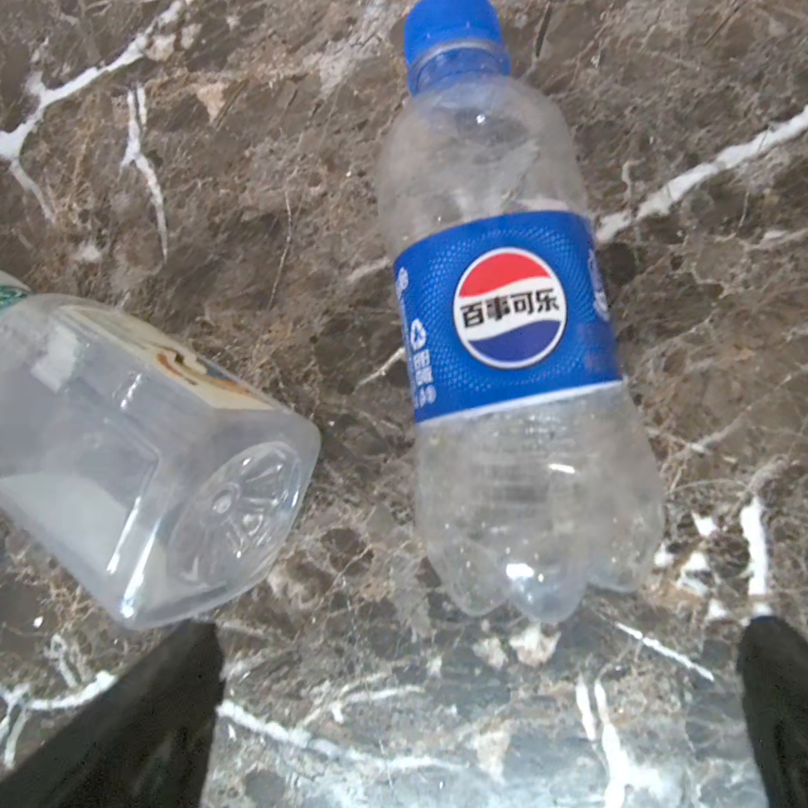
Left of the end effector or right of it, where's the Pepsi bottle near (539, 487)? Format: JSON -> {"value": "right"}
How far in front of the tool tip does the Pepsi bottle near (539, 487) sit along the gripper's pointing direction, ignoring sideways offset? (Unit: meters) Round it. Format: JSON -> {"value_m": 0.03}
